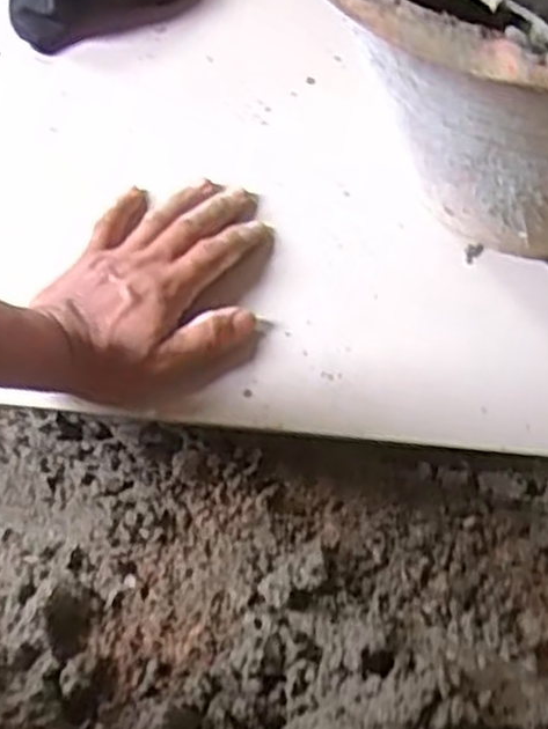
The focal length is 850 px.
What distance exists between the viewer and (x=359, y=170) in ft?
1.804

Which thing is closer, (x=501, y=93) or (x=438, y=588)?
(x=501, y=93)

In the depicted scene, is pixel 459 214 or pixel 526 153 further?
pixel 459 214

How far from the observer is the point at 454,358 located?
0.486 metres

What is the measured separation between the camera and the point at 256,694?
0.446 metres

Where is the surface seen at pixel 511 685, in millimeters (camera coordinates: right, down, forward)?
(115, 156, 401)

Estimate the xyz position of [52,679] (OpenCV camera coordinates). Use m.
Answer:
(-0.111, 0.162, 0.455)

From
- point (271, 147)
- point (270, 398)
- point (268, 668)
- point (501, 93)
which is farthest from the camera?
point (271, 147)

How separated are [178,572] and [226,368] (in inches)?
4.63

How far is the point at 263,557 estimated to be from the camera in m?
0.484

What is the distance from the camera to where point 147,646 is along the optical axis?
47.2cm

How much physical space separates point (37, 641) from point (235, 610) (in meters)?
0.102

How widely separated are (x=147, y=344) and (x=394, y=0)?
0.751 feet

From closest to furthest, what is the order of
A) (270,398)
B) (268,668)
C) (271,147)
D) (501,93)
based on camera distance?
(501,93) < (268,668) < (270,398) < (271,147)

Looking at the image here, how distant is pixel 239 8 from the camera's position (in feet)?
2.022

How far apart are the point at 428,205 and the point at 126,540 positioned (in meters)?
0.267

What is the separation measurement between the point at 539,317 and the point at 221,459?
204 millimetres

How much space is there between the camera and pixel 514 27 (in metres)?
0.320

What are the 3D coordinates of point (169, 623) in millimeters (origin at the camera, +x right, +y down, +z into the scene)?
(-55, 141, 475)

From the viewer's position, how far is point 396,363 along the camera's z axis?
491 millimetres

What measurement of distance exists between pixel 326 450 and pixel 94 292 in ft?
0.522

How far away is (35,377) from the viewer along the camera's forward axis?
0.473m

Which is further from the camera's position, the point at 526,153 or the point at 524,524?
the point at 524,524
